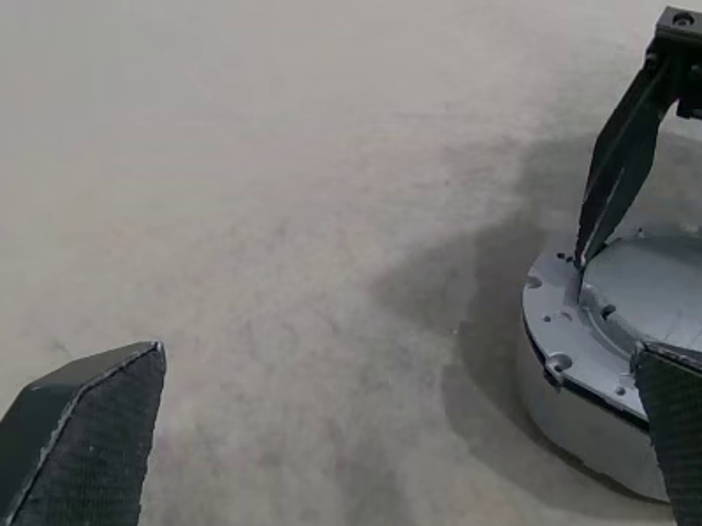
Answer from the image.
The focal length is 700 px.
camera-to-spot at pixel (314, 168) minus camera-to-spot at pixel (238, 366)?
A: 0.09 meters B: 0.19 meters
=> A
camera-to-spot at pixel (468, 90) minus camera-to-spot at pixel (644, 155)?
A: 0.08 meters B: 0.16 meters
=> B
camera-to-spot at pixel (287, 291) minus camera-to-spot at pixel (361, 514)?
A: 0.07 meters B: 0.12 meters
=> A
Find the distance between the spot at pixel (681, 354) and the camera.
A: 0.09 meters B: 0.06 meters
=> A
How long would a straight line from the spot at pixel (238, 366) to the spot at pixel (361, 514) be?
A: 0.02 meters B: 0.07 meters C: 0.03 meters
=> B
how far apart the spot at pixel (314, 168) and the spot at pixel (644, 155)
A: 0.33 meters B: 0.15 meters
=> B
